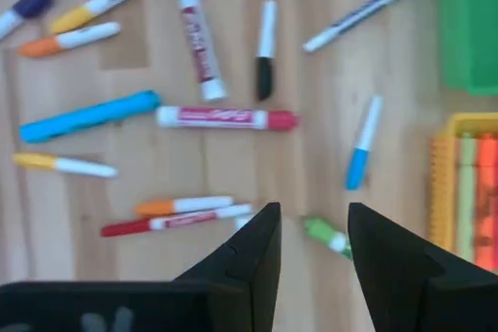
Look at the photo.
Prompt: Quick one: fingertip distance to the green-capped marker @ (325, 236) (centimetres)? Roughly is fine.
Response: 18 centimeters.

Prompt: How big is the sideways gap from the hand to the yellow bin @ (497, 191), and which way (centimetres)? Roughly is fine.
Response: Estimate: 18 centimeters right.

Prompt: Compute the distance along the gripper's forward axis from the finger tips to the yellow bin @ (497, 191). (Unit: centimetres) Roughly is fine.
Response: Roughly 15 centimeters.

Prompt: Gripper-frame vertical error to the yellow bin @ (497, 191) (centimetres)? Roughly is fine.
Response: The gripper should go 7 centimeters down.

